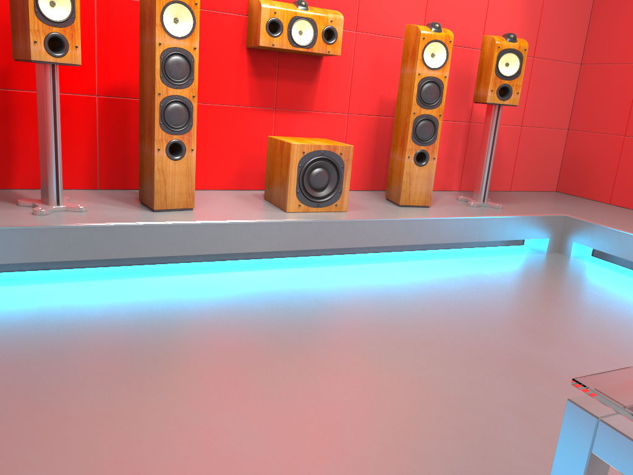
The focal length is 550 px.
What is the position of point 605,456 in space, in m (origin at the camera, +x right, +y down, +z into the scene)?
(0.18, 0.14, 0.34)

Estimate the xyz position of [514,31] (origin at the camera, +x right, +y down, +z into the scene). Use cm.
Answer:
(141, -147, 390)

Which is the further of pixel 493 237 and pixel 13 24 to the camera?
pixel 493 237

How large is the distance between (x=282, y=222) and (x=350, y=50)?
1.38m

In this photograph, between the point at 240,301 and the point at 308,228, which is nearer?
the point at 240,301

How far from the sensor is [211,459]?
1302 mm

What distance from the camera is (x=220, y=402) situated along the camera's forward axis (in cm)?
154

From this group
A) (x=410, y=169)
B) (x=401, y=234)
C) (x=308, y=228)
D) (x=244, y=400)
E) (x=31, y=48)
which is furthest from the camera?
(x=410, y=169)

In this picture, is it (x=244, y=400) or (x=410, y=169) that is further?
(x=410, y=169)

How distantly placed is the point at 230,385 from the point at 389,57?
260 cm

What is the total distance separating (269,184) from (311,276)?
26.2 inches

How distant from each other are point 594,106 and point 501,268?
191 cm

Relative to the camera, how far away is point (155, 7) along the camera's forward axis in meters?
2.38

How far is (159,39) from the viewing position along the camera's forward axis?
2.42 metres

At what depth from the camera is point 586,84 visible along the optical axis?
13.8ft

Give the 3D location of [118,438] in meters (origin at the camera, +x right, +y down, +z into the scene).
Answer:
(-0.49, 0.49, 1.35)

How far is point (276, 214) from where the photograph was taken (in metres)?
2.78

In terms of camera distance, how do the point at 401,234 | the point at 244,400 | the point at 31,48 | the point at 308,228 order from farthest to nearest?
the point at 401,234 → the point at 308,228 → the point at 31,48 → the point at 244,400

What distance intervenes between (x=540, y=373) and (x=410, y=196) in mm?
1575

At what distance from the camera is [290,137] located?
3.07m

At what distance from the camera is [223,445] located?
1357 millimetres

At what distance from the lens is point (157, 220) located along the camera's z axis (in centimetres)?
246

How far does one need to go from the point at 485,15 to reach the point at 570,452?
12.8 feet
